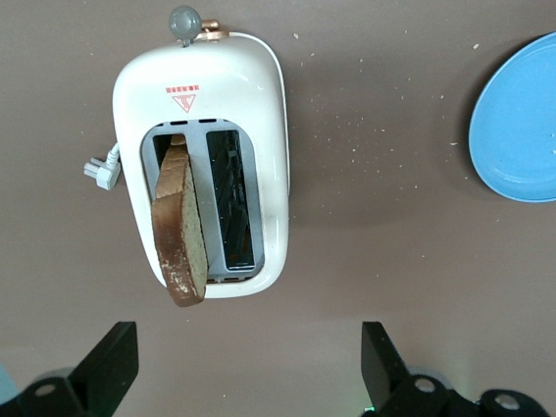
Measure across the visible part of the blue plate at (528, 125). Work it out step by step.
True span ≈ 18.3 cm
Edges: (527, 46), (527, 201)
Span in pixels = 201 - 46 = 155 px
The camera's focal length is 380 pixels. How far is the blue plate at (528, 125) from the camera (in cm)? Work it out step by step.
Distance from the camera = focal length · true span / span in pixels = 380 · 18.3 / 155 = 44.9 cm
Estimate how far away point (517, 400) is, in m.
0.09
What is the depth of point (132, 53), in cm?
41.7
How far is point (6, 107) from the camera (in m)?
0.44
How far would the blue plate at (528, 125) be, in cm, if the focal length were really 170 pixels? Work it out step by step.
Distance from the camera = focal length · true span / span in pixels = 170 · 18.3 / 155 = 20.1 cm
